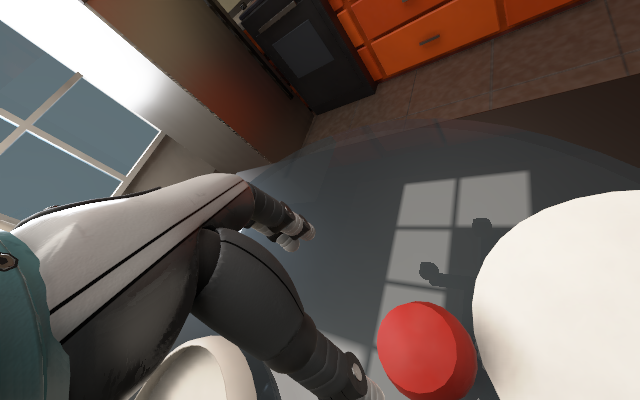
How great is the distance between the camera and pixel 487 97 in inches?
53.37

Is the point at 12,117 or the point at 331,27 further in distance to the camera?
the point at 12,117

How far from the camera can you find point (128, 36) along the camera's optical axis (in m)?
1.345

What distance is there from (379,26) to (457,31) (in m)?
0.458

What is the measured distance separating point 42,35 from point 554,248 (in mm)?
2417

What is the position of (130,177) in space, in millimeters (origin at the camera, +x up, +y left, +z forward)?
(217, 1825, 2537)

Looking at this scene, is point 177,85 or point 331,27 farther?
point 331,27

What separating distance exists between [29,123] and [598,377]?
3190 millimetres

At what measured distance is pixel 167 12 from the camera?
1495 millimetres

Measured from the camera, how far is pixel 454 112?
4.710 ft

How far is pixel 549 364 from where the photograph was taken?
220mm

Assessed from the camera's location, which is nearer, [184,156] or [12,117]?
[12,117]

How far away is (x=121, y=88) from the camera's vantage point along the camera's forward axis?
172.7 cm

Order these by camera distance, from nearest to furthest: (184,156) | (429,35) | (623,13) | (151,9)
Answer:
(623,13)
(151,9)
(429,35)
(184,156)

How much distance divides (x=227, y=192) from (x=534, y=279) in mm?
297

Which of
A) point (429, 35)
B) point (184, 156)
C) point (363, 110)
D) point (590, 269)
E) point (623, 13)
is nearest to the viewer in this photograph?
point (590, 269)

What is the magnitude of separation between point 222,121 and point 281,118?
0.522 meters

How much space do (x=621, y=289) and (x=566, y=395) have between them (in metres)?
0.097

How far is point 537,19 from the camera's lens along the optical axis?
141.6 centimetres

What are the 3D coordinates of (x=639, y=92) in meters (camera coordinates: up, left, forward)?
(0.140, -0.417, 0.344)

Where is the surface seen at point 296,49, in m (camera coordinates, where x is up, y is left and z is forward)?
(1.059, 0.165, 1.854)

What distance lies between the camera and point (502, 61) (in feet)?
4.666

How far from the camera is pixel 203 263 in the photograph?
77 millimetres
